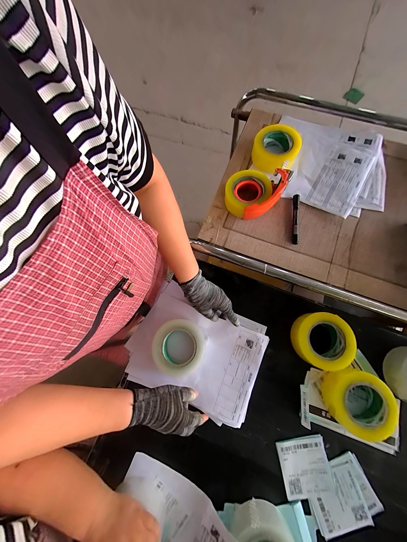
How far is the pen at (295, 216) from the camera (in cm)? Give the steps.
Edges: (296, 194), (295, 245)
Physical size parallel to the image plane: about 13.4 cm
Size in the image = sqrt((296 - 295)^2 + (245 - 194)^2) = 51 px
Focal length: about 180 px
Distance from the camera = focal length * physical size / size in the image = 180 * 13.4 / 51 = 47.3 cm
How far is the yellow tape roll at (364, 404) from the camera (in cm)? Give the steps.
Edges: (326, 372), (394, 432)
Physical size parallel to the image plane: about 19.7 cm
Size in the image = sqrt((394 - 326)^2 + (432 - 372)^2) = 91 px
Distance from the camera = focal length * physical size / size in the image = 180 * 19.7 / 91 = 39.0 cm
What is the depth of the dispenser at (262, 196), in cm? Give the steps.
Edges: (225, 187), (286, 187)
Physical size parallel to the image plane: about 16.0 cm
Size in the image = 286 - 225 = 61 px
Distance from the camera = focal length * physical size / size in the image = 180 * 16.0 / 61 = 47.2 cm
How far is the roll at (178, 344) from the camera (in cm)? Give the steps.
Edges: (178, 319), (178, 377)
Physical size parallel to the image plane: about 13.9 cm
Size in the image = 377 - 319 = 58 px
Distance from the camera = focal length * physical size / size in the image = 180 * 13.9 / 58 = 43.1 cm
